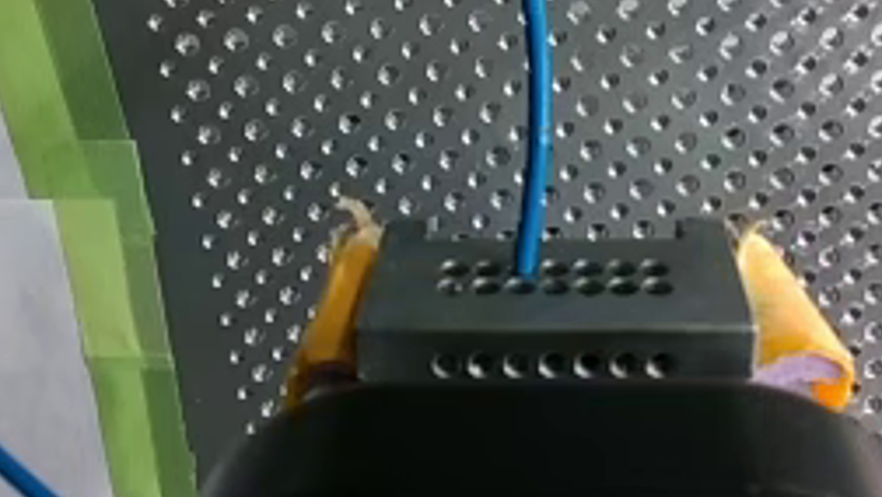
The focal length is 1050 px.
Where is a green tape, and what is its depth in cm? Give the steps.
Position in the image: (19, 29)
Edge pixels: (0, 107), (108, 78)
Size in pixels = √((108 − 0)² + (107 − 78)²) = 112 px
Physical size ≈ 4.8 cm
Distance = focal length × physical size ÷ size in pixels = 1050 × 4.8 ÷ 112 = 45.0 cm
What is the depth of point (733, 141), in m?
0.446
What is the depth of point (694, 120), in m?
0.439
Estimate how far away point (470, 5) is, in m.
0.421
